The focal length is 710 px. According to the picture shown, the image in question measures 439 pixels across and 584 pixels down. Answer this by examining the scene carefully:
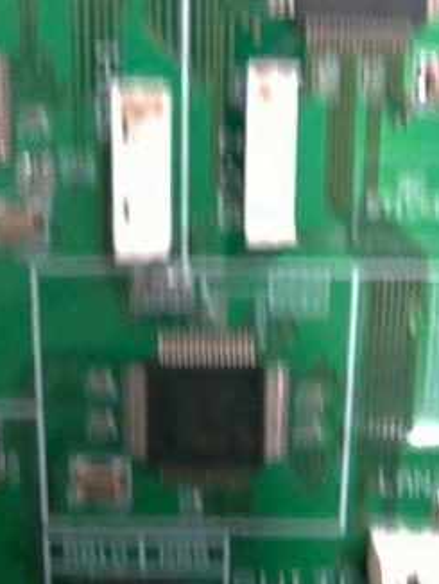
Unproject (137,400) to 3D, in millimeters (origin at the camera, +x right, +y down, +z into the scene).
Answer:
(-7, 9, 59)

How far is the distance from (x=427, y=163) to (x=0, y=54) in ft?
0.110

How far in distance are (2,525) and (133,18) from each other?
0.044 meters

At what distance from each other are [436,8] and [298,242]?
2.0cm

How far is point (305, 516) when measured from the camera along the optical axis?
0.062 metres

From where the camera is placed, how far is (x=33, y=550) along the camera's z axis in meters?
0.063

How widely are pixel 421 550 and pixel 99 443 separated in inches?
1.15

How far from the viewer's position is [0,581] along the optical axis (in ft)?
0.211

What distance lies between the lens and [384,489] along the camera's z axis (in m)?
0.062

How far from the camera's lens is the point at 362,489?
6.2 cm

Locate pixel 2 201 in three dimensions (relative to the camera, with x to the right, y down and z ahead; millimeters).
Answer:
(-17, -7, 55)

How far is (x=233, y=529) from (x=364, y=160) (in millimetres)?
34

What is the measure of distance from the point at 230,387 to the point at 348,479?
0.013m

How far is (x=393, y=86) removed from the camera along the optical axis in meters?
0.053

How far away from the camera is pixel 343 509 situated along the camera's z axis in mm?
62

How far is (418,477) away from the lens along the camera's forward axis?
61 mm

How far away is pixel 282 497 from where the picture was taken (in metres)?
0.062

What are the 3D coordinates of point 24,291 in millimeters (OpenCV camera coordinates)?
(-16, 0, 57)
